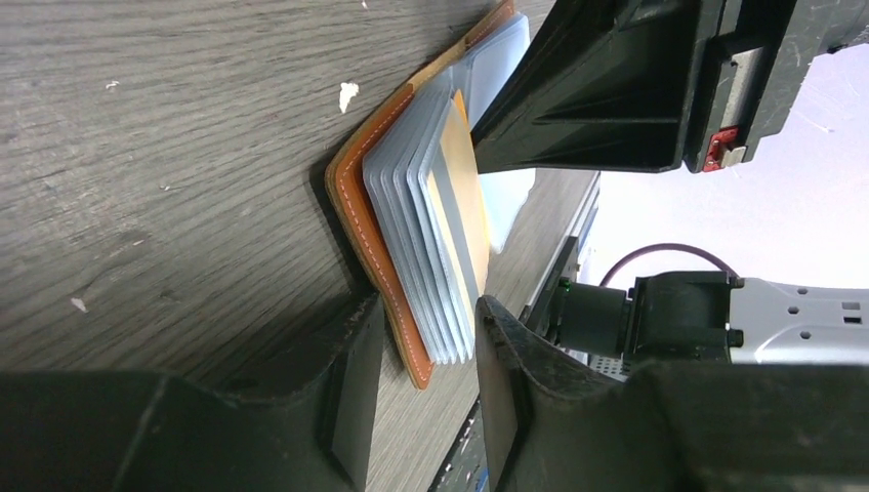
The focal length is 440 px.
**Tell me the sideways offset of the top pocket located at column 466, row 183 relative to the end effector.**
14 mm right, roughly.

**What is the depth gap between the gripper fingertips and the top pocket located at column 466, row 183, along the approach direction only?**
Looks like 36 mm.

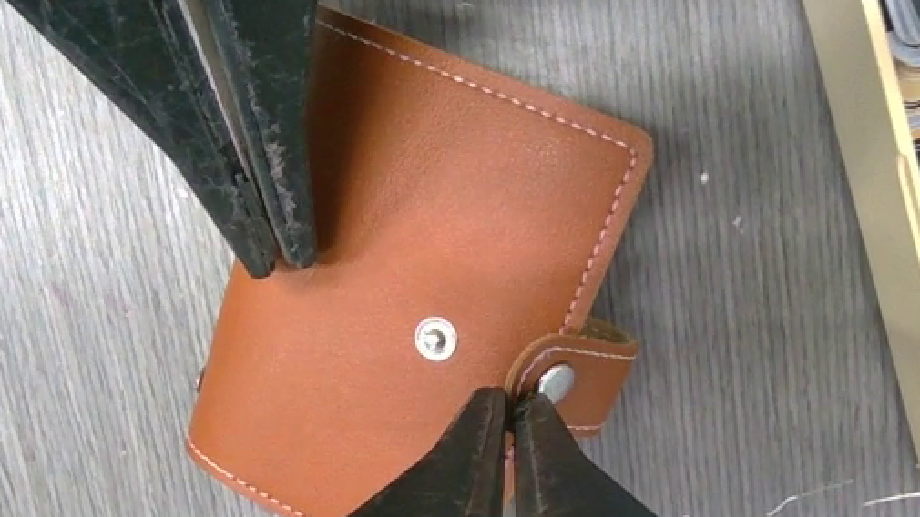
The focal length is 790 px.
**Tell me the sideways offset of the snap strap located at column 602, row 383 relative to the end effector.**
19 mm right, roughly.

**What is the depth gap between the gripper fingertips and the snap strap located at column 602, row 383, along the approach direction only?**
Looks like 9 mm.

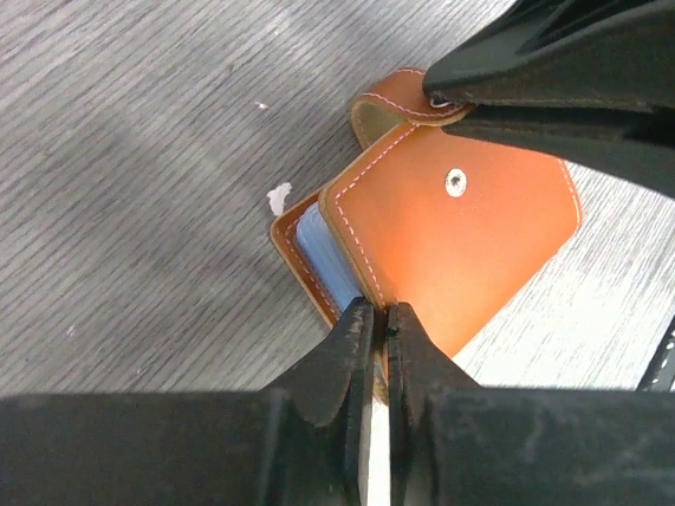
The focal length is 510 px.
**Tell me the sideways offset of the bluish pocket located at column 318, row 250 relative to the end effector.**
17 mm left, roughly.

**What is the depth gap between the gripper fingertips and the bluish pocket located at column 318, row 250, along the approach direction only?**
Looks like 11 mm.

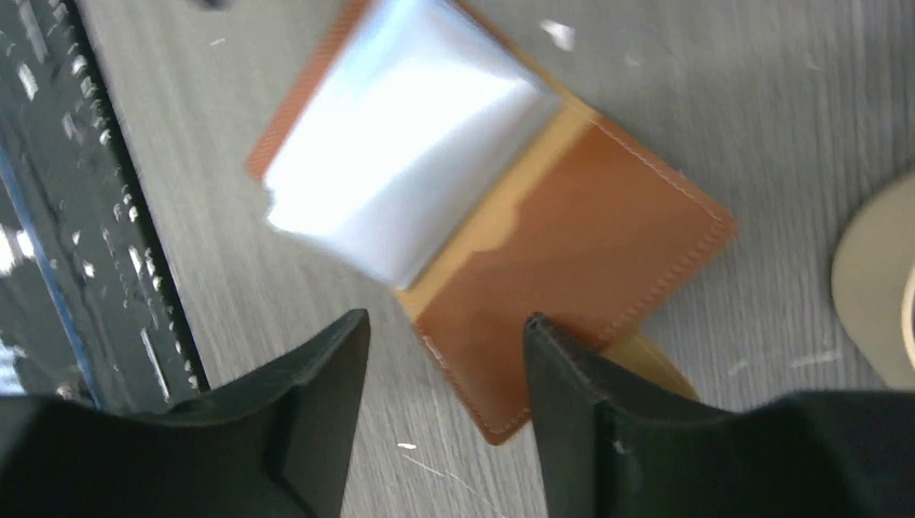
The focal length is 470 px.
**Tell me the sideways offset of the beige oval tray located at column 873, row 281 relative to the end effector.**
127 mm right, roughly.

